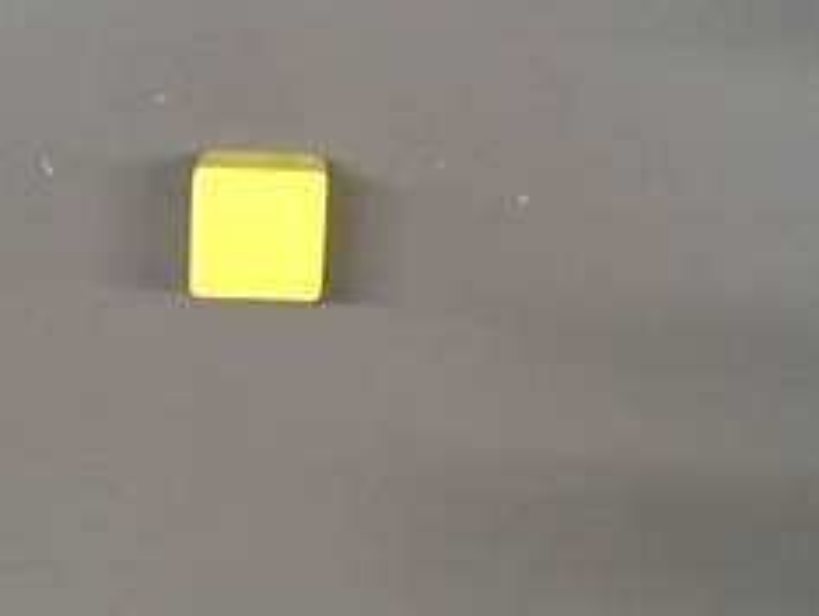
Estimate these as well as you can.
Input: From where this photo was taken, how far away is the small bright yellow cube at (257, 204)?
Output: Around 49.7 centimeters
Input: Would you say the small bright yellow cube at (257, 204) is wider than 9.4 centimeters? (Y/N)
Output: N
